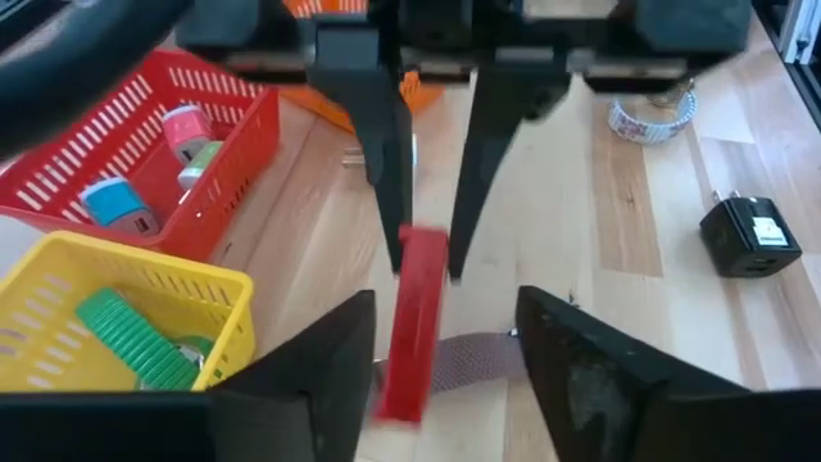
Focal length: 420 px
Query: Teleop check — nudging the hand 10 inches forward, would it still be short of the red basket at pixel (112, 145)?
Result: no
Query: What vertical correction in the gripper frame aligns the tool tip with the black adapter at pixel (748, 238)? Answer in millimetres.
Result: down: 25
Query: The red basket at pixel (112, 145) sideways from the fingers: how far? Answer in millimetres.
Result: left: 215
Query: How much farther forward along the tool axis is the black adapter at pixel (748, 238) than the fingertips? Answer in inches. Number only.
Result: 4.8
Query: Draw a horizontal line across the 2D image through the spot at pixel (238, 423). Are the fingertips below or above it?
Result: above
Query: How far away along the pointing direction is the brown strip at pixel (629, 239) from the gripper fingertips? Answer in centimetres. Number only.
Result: 15.5
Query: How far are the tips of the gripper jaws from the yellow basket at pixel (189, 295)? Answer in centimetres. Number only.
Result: 15.5
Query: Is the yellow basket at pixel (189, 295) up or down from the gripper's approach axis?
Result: down
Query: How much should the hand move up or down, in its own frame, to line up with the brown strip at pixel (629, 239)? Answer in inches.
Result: down: 1.5
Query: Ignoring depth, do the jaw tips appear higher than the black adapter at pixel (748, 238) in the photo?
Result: no
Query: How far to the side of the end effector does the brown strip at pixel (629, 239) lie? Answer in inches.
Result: right: 5.1
